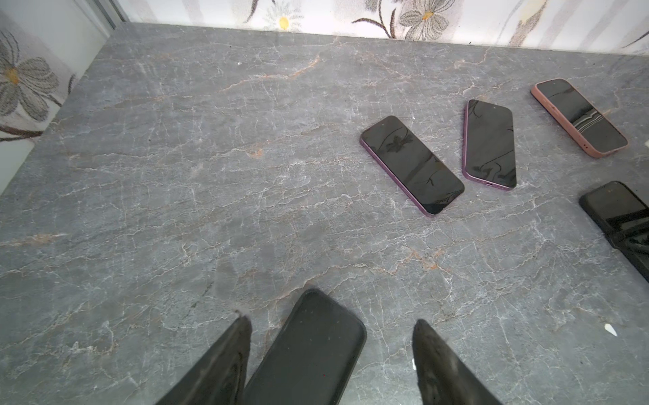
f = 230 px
Verify: the pink case at pixel (579, 117) has smaller depth from the camera than the spot at pixel (231, 302). Write 1 for yes and 0 for no. Answer: 0
The matte black phone case at pixel (308, 350) is how far from the camera (millimeters)? Use a full sentence. Answer: Seen from the camera, the matte black phone case at pixel (308, 350) lies at a depth of 215 mm.
Calculate the distance from the spot at pixel (495, 326) to the pink case at pixel (579, 117). (in millimeters) Use a full sentence. Answer: The estimated distance from the pink case at pixel (579, 117) to the spot at pixel (495, 326) is 367 mm.
Please report the distance between the lens and the spot at pixel (525, 294). (in millimeters) Use a full sentence. Answer: The camera depth at the spot at pixel (525, 294) is 252 mm.
